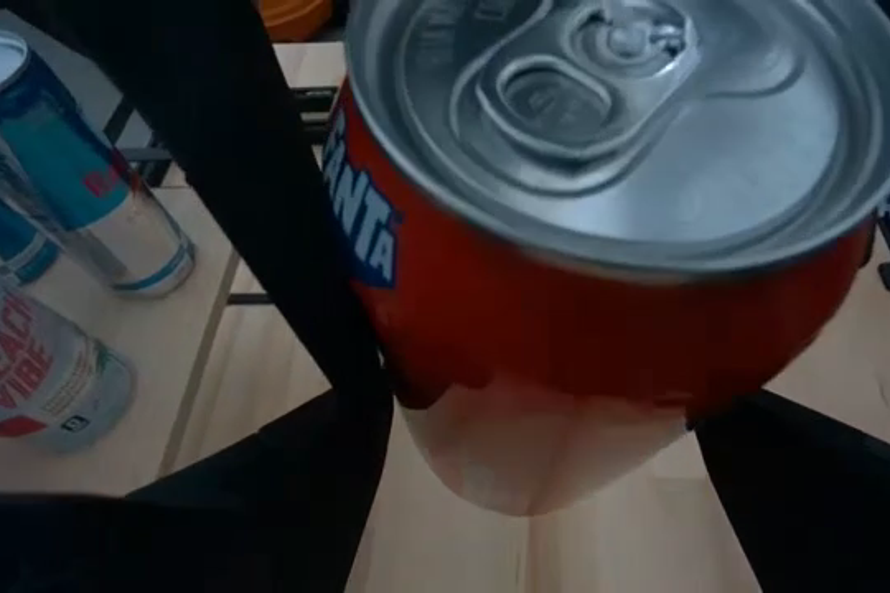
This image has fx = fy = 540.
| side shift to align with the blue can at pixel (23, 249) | 0.288 meters left. |
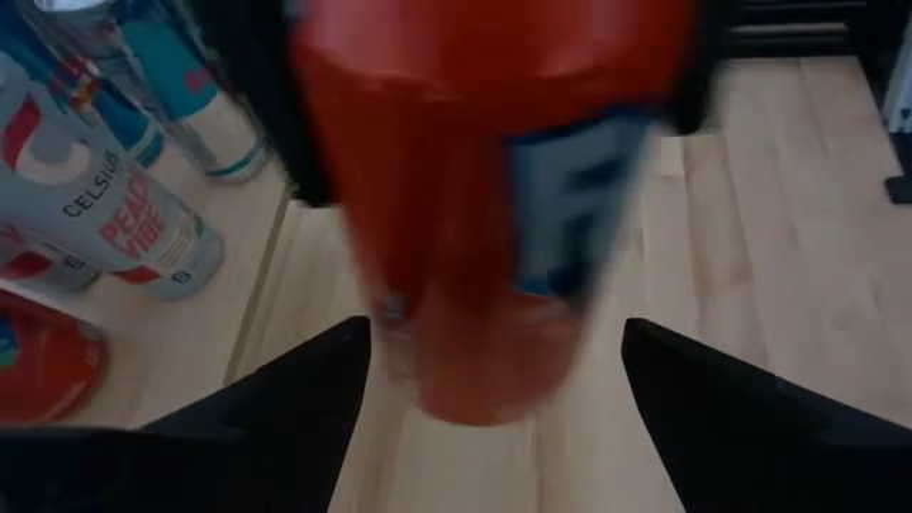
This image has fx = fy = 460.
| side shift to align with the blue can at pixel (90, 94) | 0.247 meters left. |
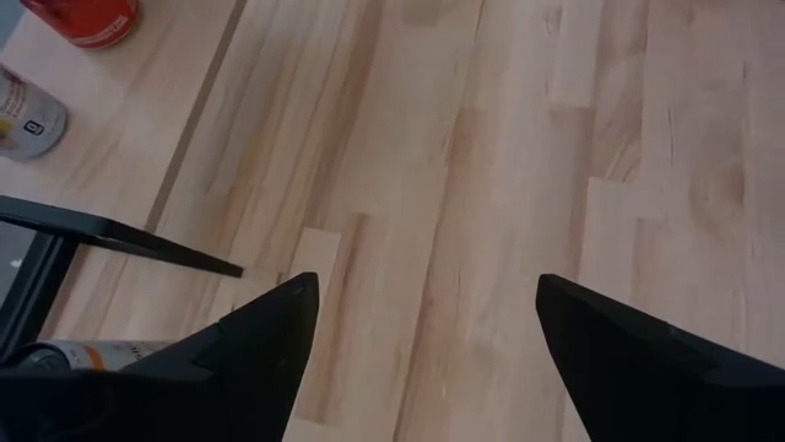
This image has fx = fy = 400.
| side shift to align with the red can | 0.239 meters left. |
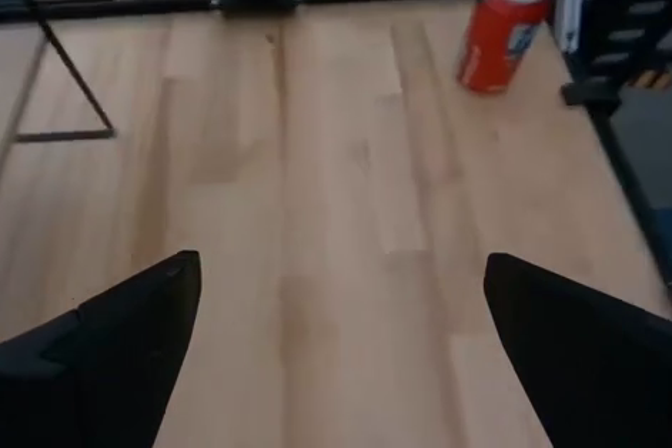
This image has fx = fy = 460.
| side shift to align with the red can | 0.178 meters right. |
